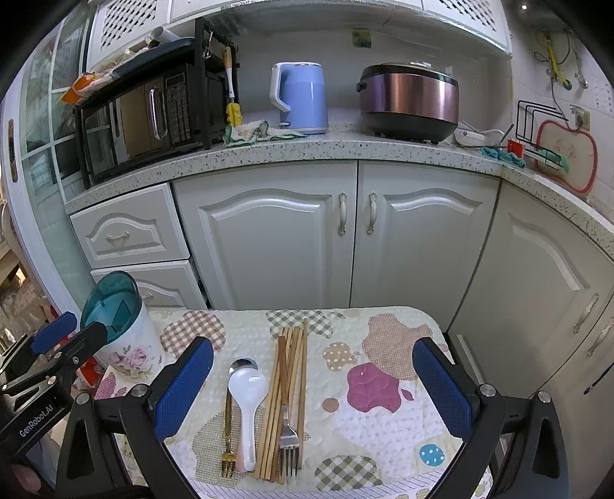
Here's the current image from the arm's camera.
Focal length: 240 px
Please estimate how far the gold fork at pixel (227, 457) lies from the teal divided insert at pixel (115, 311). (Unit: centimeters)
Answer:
27.9
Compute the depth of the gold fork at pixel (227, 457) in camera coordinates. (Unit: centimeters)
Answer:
20.4
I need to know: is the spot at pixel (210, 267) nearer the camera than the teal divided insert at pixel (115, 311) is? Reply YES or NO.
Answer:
NO
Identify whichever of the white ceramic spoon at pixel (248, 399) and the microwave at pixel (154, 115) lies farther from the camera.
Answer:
microwave
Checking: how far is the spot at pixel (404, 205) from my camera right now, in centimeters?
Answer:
54.0
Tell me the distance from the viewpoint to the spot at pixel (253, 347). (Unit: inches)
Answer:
13.6
